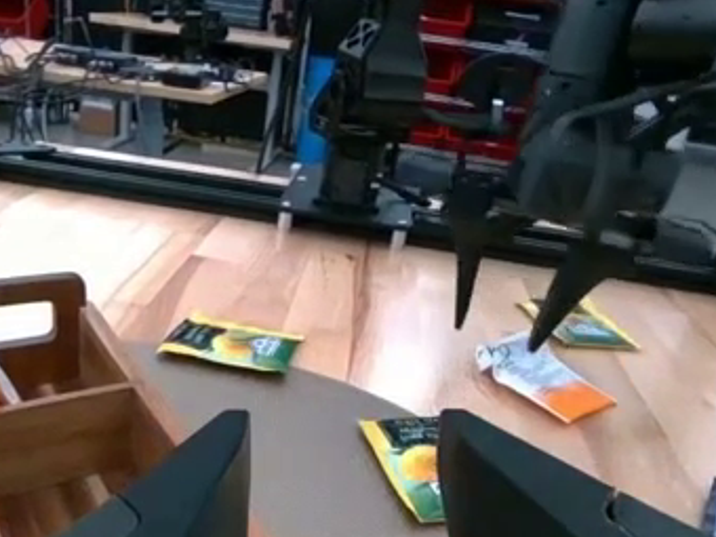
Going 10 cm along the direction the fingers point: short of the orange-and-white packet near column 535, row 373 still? yes
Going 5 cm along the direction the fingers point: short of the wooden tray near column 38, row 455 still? yes
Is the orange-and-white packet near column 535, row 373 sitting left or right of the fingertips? right
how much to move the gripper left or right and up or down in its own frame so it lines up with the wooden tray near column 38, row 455 left by 4.1 in, down by 3.2 in
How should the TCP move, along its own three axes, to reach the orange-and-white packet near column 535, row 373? right by 5.8 in, down by 4.8 in, forward by 11.9 in
